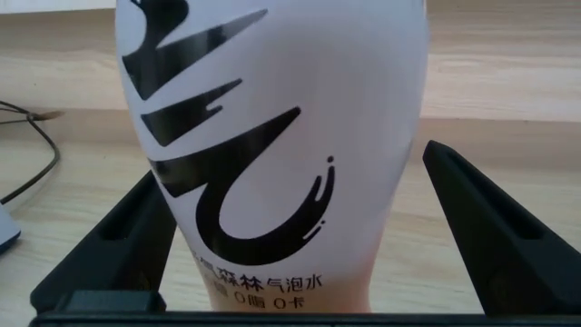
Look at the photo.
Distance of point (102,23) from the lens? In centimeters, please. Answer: 44.0 centimeters
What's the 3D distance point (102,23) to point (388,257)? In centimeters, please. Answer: 50.2 centimeters
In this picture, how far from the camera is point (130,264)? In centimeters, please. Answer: 7.0 centimeters
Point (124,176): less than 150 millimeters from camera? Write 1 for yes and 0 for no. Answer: 0
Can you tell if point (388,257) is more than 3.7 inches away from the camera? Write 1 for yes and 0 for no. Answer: 1
